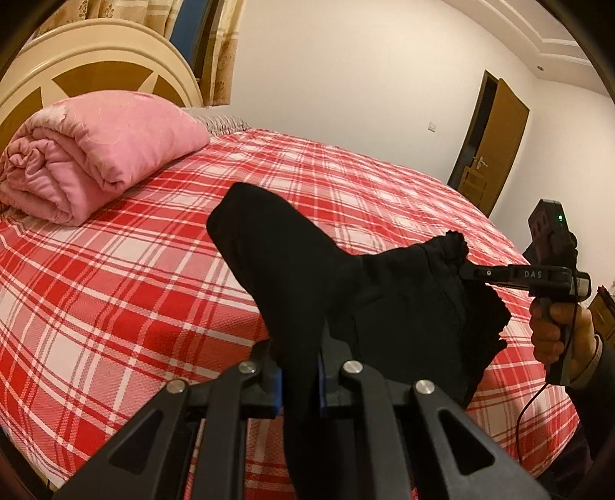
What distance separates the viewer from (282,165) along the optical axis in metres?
0.65

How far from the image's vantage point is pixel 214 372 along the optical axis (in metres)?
0.17

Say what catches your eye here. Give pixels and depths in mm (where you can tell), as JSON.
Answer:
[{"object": "brown door", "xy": [495, 142]}, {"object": "rolled pink quilt", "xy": [95, 154]}, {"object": "black pants", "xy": [291, 277], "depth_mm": 105}, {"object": "bed", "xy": [135, 269], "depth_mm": 223}]

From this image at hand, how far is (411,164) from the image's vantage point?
2.08 metres

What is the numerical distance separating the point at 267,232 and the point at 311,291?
3.6 centimetres

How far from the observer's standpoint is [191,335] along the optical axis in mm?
188

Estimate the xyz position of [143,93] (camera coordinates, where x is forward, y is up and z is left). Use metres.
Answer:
(0.375, 0.426, 0.394)

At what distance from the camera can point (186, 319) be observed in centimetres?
19.9

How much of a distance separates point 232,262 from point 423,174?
161.9cm

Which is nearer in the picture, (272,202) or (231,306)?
(272,202)

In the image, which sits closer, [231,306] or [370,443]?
[370,443]

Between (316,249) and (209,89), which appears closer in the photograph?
(316,249)

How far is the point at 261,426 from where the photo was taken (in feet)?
0.47

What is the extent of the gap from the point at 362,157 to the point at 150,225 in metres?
1.21

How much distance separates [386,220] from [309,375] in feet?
1.63

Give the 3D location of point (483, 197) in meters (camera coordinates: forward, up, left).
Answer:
(1.917, 0.717, -2.005)

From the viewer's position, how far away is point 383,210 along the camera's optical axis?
1.832ft

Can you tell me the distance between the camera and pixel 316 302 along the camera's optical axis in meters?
0.10
